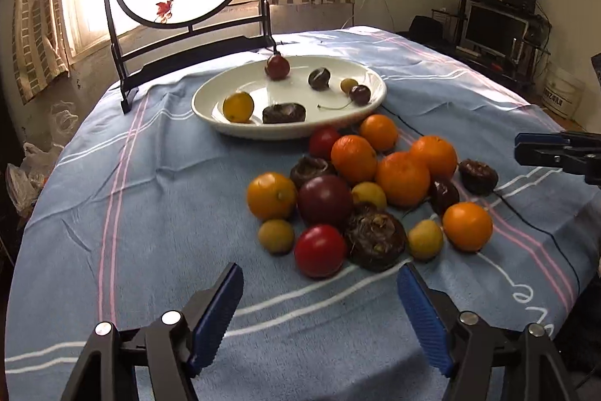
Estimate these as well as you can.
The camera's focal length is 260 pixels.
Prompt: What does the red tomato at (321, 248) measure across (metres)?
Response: Close to 0.032 m.

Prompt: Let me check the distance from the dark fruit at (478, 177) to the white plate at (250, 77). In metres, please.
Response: Best guess: 0.359 m.

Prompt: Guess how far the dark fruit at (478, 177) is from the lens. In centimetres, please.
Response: Its depth is about 19.7 cm.

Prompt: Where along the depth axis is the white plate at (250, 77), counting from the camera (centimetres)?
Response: 37.2 cm from the camera.

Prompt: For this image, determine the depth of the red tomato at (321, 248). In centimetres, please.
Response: Around 14.9 cm.

